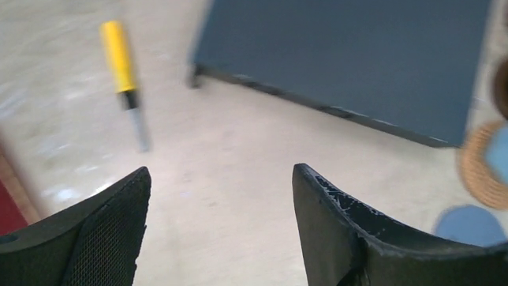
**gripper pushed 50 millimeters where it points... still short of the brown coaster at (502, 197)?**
Yes.

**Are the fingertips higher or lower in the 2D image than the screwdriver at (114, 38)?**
Lower.

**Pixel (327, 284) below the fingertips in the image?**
Yes.

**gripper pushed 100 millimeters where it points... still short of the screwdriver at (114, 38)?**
Yes.

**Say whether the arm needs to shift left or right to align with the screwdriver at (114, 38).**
Left.

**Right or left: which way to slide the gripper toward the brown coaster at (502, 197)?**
Right.

